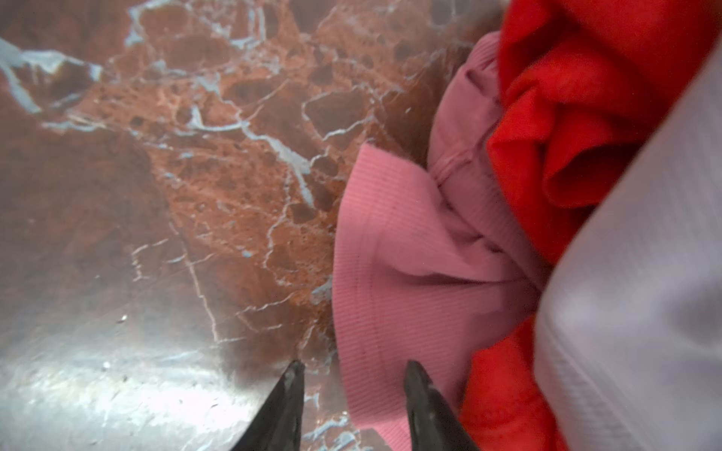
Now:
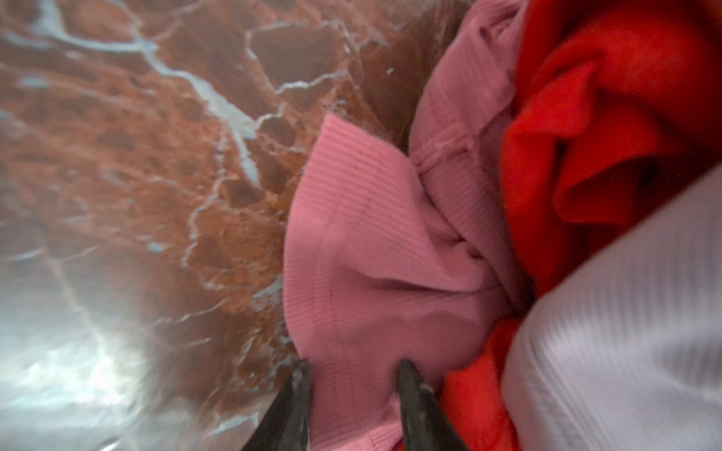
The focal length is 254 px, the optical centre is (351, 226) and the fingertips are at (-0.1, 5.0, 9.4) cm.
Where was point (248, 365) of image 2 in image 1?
[309, 350]
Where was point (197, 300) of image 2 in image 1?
[273, 293]
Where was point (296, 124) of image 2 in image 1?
[338, 159]
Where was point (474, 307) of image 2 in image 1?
[499, 296]
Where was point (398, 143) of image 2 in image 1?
[419, 162]
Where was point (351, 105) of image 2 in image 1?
[378, 140]
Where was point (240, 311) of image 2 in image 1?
[302, 303]
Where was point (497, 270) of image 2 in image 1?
[518, 261]
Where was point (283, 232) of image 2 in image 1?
[332, 241]
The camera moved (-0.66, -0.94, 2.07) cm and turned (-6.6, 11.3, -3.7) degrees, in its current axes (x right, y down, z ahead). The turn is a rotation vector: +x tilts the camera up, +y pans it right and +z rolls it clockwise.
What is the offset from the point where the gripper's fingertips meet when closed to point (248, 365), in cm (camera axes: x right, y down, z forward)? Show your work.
Same point in image 1: (309, 350)
Lens distortion: small
Corrected for the turn = (309, 350) rotated by (6.6, -11.3, 3.7) degrees = (251, 317)
Shift in y = 317 - 365 = -48 px
Pixels from centre = 317 - 226 = 91 px
Depth = (focal length * move down - pixels from centre * move ahead) / shift = (254 * (-0.94) - 91 * 2.07) / (-48) = (-238.76 - 188.37) / (-48) = -427.13 / (-48) = 8.9 cm
Right of the camera: about -3.6 cm
Down from the camera: about 4.6 cm
Offset = (right, down, depth) - fingertips = (-3.6, 4.6, 8.9) - (-0.1, 5.0, 9.4) = (-3.5, -0.4, -0.5) cm
Between the fingers? maybe
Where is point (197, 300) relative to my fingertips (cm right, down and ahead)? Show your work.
Same point in image 1: (273, 293)
Lens distortion: small
Corrected for the turn = (273, 293) rotated by (6.6, -11.3, 3.7) degrees = (213, 260)
Shift in y = 260 - 300 = -40 px
Pixels from centre = 260 - 226 = 34 px
Depth = (focal length * move down - pixels from centre * move ahead) / shift = (254 * (-0.94) - 34 * 2.07) / (-40) = (-238.76 - 70.38) / (-40) = -309.14 / (-40) = 7.7 cm
Right of the camera = (x - centre x) * depth / focal length = (197 - 351) * 7.7 / 254 = -4.7 cm
Down from the camera = (y - centre y) * depth / focal length = (300 - 226) * 7.7 / 254 = 2.2 cm
Offset = (right, down, depth) - fingertips = (-4.7, 2.2, 7.7) - (-0.1, 5.0, 9.4) = (-4.6, -2.8, -1.7) cm
Between the fingers? no
